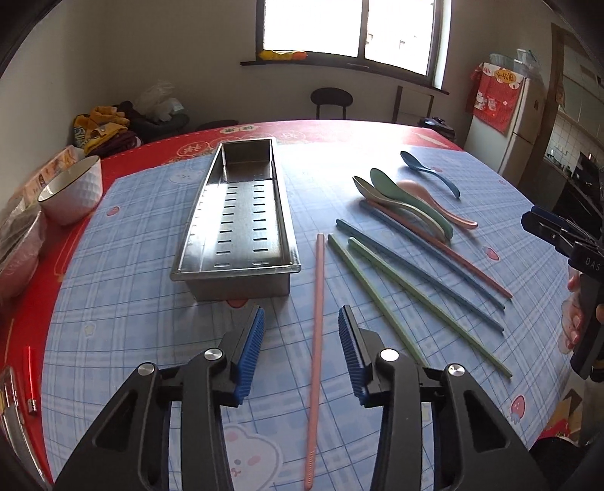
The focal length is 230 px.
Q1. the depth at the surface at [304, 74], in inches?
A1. Roughly 40.8in.

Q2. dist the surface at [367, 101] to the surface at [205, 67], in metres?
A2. 1.009m or so.

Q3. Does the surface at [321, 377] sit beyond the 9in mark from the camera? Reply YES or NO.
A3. NO

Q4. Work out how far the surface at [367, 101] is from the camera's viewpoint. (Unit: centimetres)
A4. Estimated at 124.4cm.

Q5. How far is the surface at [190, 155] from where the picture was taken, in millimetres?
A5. It's about 406mm away.

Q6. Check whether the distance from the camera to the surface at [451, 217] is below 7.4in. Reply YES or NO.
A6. NO

